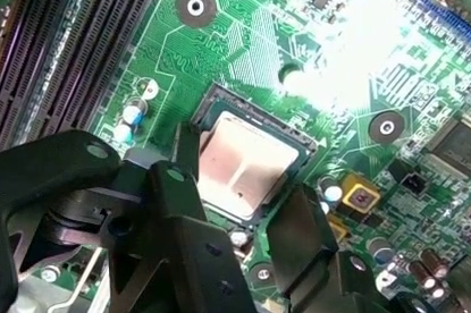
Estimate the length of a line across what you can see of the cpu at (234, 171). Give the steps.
Physical size ~ 3.3 cm
Edge pixels: (212, 207), (261, 129)
Size in pixels = sqrt((261 - 212)**2 + (207 - 129)**2) = 92 px
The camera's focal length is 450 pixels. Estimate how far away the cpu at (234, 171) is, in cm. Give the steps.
Depth = focal length * physical size / size in pixels = 450 * 3.3 / 92 = 16.1 cm
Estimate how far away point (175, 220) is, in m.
0.093
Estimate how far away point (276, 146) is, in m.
0.149
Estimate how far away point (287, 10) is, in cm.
13.2
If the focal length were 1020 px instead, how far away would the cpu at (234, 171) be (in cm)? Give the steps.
Depth = focal length * physical size / size in pixels = 1020 * 3.3 / 92 = 36.6 cm
